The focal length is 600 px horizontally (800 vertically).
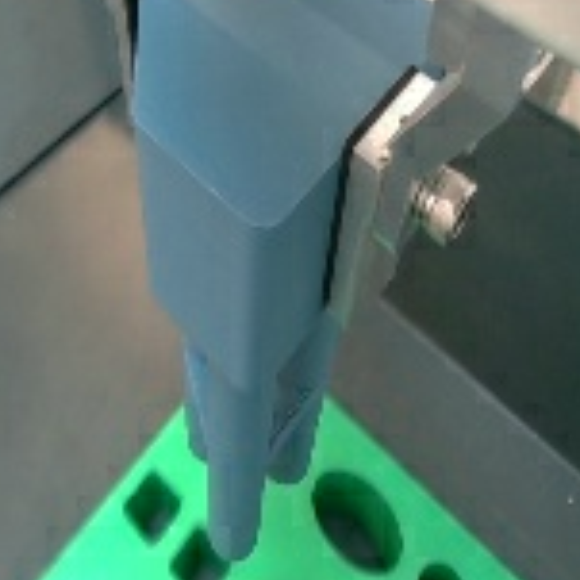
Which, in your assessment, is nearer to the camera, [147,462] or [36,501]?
[147,462]

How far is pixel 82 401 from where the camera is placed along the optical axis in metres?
0.427

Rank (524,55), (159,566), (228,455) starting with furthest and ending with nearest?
(159,566) > (228,455) > (524,55)

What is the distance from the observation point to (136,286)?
18.83 inches

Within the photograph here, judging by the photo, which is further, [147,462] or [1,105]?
[1,105]

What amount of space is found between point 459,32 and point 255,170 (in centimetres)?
3.9

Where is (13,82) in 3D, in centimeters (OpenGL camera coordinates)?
(-24.6, 13.9, -51.2)

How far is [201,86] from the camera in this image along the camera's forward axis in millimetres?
125

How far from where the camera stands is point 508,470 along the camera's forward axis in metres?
0.426

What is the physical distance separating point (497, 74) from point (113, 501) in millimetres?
302

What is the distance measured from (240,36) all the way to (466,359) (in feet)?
1.180

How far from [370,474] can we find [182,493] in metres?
0.113

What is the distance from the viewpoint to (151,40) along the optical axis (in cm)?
13.1

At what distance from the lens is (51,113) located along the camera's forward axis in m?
0.541

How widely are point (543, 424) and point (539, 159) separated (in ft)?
0.500

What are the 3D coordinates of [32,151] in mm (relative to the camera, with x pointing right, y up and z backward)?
(-238, 97, -534)

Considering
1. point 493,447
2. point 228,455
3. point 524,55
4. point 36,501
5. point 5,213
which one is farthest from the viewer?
point 5,213

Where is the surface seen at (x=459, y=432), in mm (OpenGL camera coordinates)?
(118, -76, -437)

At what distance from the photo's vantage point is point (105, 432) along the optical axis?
1.369 feet

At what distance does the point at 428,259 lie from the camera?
440mm

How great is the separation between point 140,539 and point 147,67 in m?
0.258

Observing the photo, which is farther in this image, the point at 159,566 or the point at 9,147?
the point at 9,147

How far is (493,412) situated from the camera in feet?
1.462
